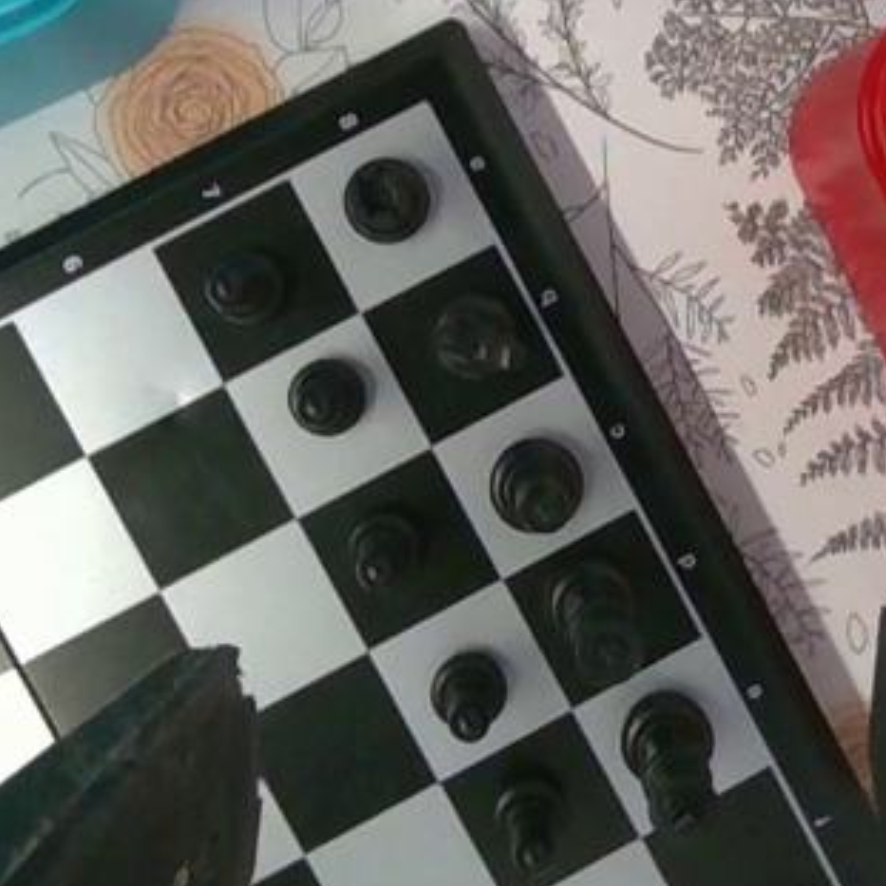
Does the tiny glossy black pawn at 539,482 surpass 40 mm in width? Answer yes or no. No.
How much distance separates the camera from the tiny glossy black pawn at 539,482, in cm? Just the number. 24.7
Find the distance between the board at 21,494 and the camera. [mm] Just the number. 249
